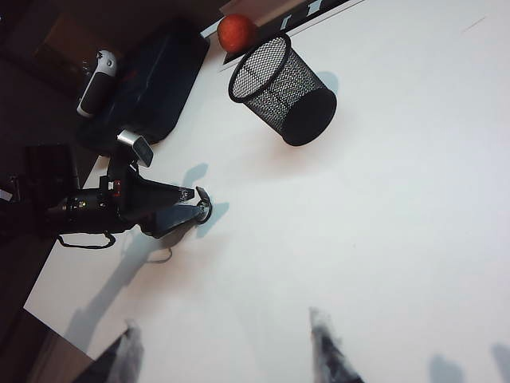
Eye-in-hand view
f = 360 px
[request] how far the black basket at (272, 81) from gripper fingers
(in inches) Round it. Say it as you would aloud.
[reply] Twelve inches
